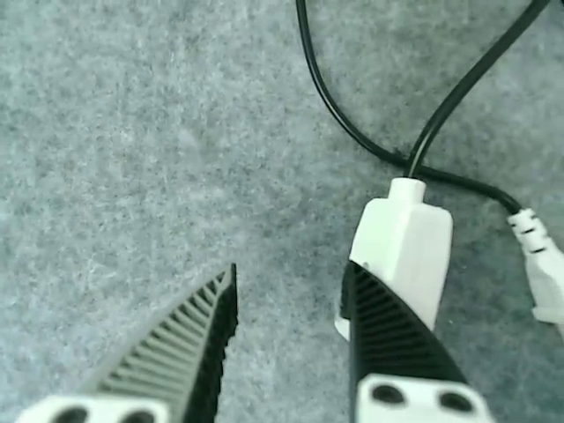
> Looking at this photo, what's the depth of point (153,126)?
14.1 cm
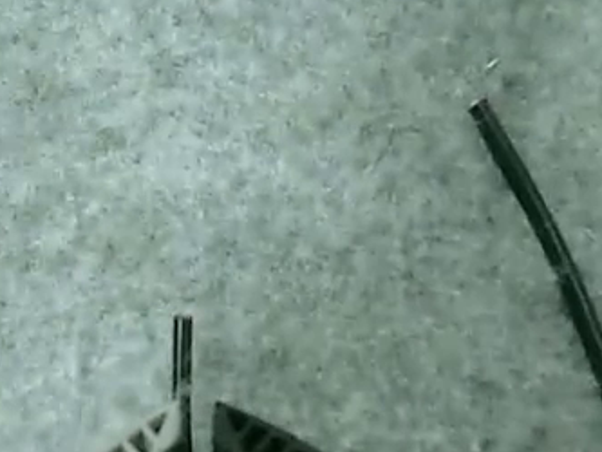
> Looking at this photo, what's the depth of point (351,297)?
15.1 cm
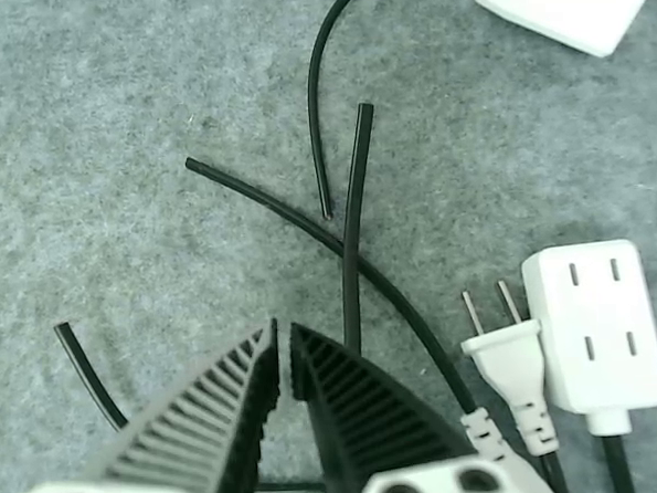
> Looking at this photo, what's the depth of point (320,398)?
9.7 cm
